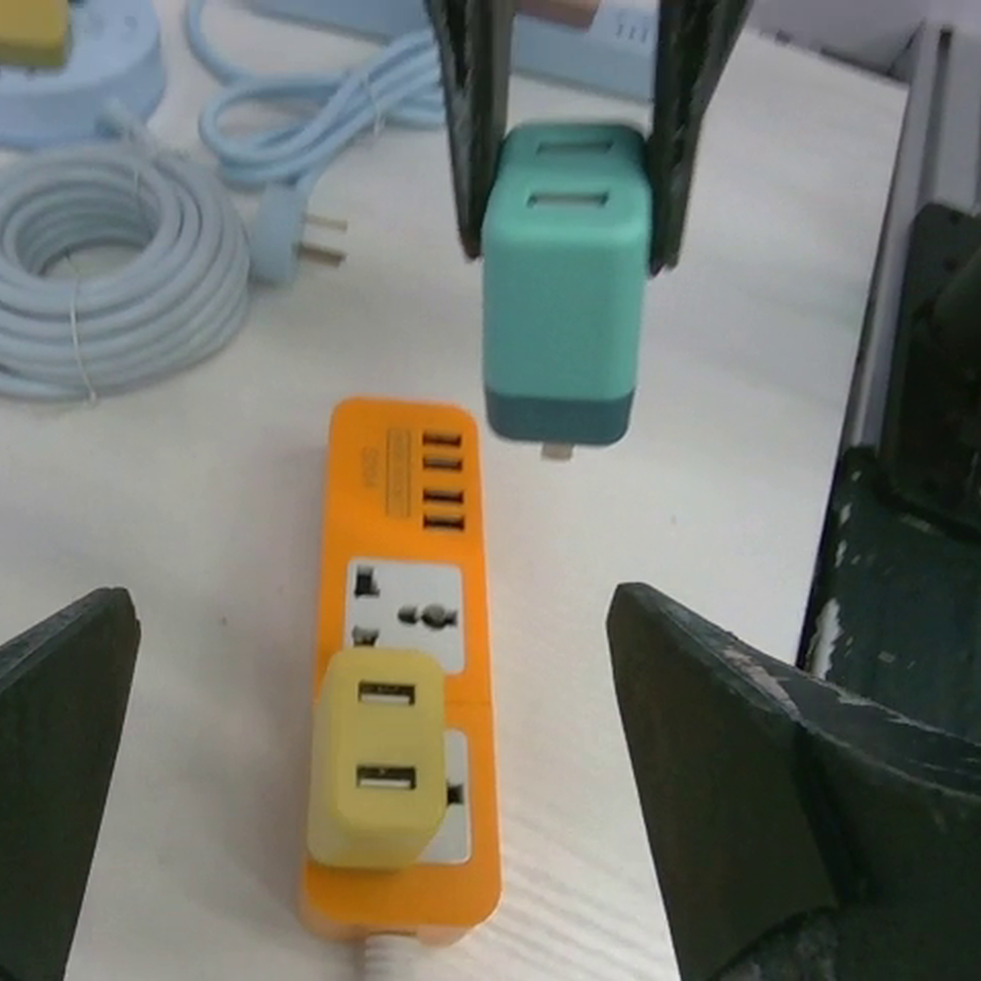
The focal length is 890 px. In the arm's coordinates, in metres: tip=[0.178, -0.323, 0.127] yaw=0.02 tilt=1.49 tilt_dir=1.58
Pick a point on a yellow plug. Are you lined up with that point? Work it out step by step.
Yellow plug: pixel (379, 781)
Spot straight below the gripper: (354, 703)
Gap right in the image ≈ 0.006 m
Gap up in the image ≈ -0.016 m
Image right, in the arm's axes = (cos(yaw), sin(yaw)) = (cos(0.02), sin(0.02)) = (1.000, 0.020)
Image up, in the arm's axes = (-sin(yaw), cos(yaw)) = (-0.020, 1.000)
Move = gap right · image right + gap up · image up = 0.006 · (1.000, 0.020) + (-0.016) · (-0.020, 1.000) = (0.006, -0.016) m
New position = tip + move = (0.178, -0.323) + (0.006, -0.016) = (0.184, -0.339) m
Length of the move = √(0.006² + (-0.016)²) = 0.017 m
Lined up (within 0.02 m)? 0.017 < 0.02, so yes
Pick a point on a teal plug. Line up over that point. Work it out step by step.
Teal plug: pixel (571, 195)
Spot straight below the gripper: (354, 703)
Gap right in the image ≈ 0.027 m
Gap up in the image ≈ 0.046 m
Image right, in the arm's axes = (cos(yaw), sin(yaw)) = (cos(0.02), sin(0.02)) = (1.000, 0.020)
Image up, in the arm's axes = (-sin(yaw), cos(yaw)) = (-0.020, 1.000)
Move = gap right · image right + gap up · image up = 0.027 · (1.000, 0.020) + 0.046 · (-0.020, 1.000) = (0.026, 0.047) m
New position = tip + move = (0.178, -0.323) + (0.026, 0.047) = (0.204, -0.276) m
Length of the move = √(0.026² + 0.047²) = 0.054 m
Lined up already (within 0.02 m)? 0.054 ≥ 0.02, so no
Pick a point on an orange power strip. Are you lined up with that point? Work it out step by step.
Orange power strip: pixel (403, 526)
Spot straight below the gripper: (354, 703)
Gap right in the image ≈ 0.017 m
Gap up in the image ≈ 0.073 m
Image right, in the arm's axes = (cos(yaw), sin(yaw)) = (cos(0.02), sin(0.02)) = (1.000, 0.020)
Image up, in the arm's axes = (-sin(yaw), cos(yaw)) = (-0.020, 1.000)
Move = gap right · image right + gap up · image up = 0.017 · (1.000, 0.020) + 0.073 · (-0.020, 1.000) = (0.016, 0.073) m
New position = tip + move = (0.178, -0.323) + (0.016, 0.073) = (0.194, -0.250) m
Length of the move = √(0.016² + 0.073²) = 0.075 m
Lined up (within 0.02 m)? 0.075 ≥ 0.02, so no
